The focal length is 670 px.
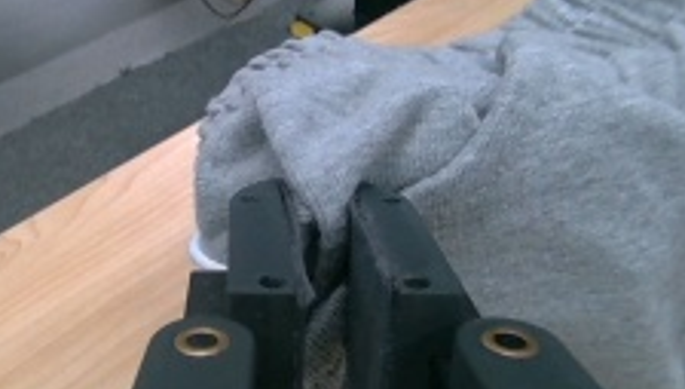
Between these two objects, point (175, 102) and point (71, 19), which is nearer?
point (175, 102)

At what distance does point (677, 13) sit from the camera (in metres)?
0.178

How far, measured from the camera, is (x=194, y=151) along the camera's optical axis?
453 millimetres

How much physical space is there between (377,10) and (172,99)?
0.541m

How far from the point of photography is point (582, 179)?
11.1 centimetres

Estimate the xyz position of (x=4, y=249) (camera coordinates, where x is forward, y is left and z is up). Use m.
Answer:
(0.390, 0.212, -0.035)

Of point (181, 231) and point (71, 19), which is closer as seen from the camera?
point (181, 231)

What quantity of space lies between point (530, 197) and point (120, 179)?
371 millimetres

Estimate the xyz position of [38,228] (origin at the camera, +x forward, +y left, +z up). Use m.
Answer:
(0.402, 0.195, -0.022)

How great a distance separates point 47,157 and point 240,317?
1396 mm

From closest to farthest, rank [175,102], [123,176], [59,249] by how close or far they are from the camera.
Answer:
1. [59,249]
2. [123,176]
3. [175,102]

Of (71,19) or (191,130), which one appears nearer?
(191,130)

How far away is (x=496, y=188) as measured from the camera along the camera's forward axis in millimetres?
108

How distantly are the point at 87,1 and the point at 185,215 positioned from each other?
1.607m

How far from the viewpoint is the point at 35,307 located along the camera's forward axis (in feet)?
1.179

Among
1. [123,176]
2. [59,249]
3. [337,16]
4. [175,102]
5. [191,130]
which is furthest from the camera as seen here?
[337,16]

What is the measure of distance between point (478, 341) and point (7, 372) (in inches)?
13.03

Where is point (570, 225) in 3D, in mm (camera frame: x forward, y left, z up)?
(110, -35, -5)

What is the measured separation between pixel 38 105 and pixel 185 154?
119.0cm

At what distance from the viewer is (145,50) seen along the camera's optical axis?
1608 millimetres

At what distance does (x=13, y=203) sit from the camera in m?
1.235

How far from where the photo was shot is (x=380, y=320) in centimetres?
8.2

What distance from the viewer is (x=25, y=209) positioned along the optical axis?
1226 millimetres
